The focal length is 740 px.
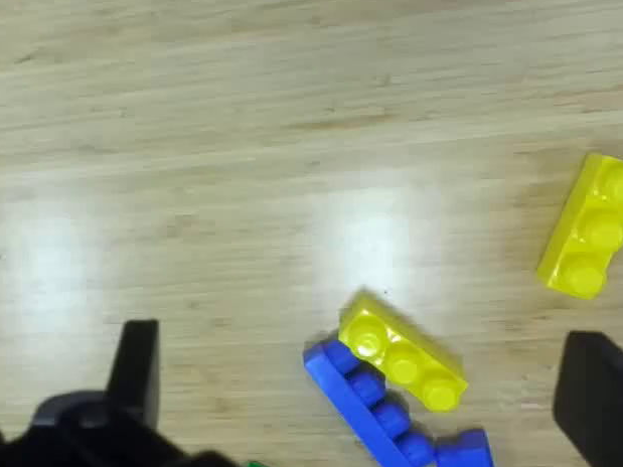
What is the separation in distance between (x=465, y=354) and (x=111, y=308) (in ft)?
0.949

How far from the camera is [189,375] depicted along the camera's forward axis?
611 millimetres

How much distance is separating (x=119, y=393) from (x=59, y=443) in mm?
18

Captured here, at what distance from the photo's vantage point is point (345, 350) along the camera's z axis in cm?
56.3

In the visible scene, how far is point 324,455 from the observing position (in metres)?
0.610

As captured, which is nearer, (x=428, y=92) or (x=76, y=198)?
(x=428, y=92)

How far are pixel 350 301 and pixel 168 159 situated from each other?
0.597 feet

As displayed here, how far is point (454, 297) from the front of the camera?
575 millimetres

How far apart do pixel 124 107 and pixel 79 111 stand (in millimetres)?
38

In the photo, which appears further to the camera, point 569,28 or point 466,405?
point 466,405

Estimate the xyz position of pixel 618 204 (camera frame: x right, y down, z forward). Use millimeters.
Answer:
(198, -18, 507)

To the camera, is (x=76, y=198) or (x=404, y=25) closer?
(x=404, y=25)

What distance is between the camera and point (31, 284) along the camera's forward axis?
0.610 metres

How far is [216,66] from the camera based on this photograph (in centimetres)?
56.2

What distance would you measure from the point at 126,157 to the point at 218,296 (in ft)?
0.441

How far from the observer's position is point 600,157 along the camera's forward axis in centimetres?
51.6

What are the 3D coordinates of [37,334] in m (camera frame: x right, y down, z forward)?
(-0.238, 0.088, 0.620)

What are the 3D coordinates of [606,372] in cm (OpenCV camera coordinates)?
(5.6, 2.7, 14.8)

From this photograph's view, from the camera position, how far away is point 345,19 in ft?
1.796

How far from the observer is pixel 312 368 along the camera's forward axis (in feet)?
1.809

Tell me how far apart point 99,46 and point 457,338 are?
0.358 metres
